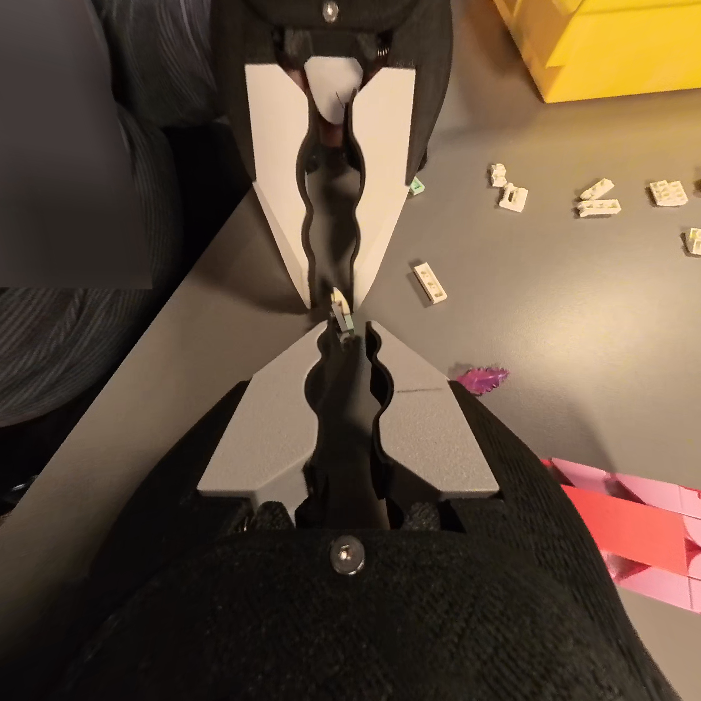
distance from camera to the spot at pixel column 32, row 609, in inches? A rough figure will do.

5

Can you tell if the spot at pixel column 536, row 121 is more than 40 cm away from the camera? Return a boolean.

false

